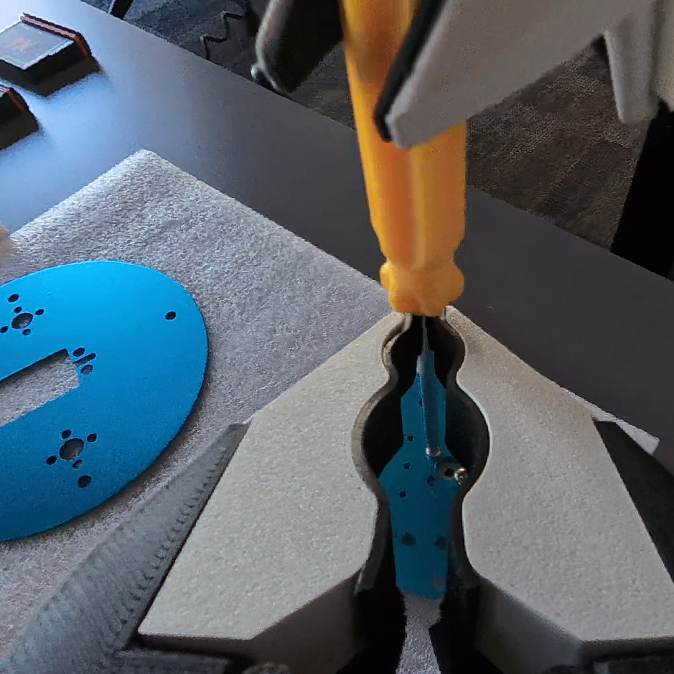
the surface at (616, 311) to the surface at (557, 103) straight line - 143.9 cm.
the surface at (616, 311) z-depth - 21.1 cm.
straight-line distance the surface at (64, 134) to the surface at (436, 341) - 29.6 cm.
Euclidean distance the surface at (372, 560) to the surface at (240, 631) - 1.7 cm.
the surface at (240, 631) z distance from camera - 6.6 cm.
farther one between the surface at (64, 134) and the surface at (372, 560) - The surface at (64, 134).
proximity winner the surface at (624, 625) vs the surface at (436, 341) - The surface at (624, 625).
